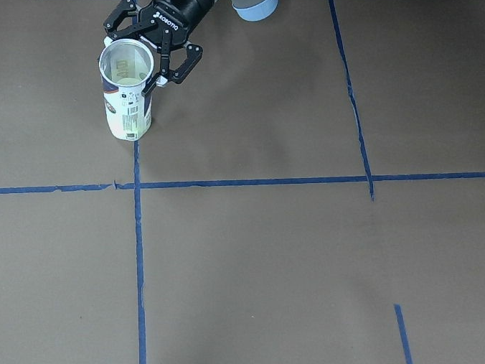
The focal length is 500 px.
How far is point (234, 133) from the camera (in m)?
0.88
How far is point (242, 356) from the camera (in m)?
0.73
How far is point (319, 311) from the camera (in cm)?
76.3
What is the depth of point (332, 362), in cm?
73.6
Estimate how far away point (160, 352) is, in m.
0.73
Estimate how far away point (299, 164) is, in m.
0.86
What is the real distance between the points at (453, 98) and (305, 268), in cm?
44.2
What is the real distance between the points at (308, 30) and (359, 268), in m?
0.46
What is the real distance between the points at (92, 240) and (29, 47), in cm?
38.6
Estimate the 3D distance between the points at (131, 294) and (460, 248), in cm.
54.2
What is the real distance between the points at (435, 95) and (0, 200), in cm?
80.5
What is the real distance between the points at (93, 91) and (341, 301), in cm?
54.3
